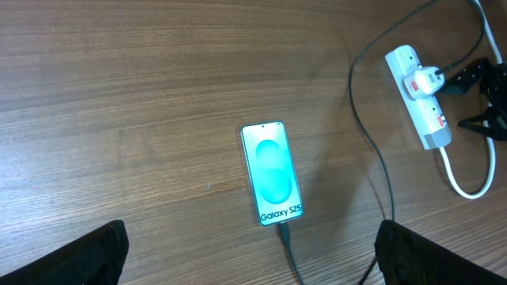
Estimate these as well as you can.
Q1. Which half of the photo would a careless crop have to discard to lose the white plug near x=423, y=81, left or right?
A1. right

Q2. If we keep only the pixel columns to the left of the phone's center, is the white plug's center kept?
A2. no

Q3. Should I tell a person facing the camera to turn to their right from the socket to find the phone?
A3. yes

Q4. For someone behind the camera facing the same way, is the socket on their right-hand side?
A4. yes

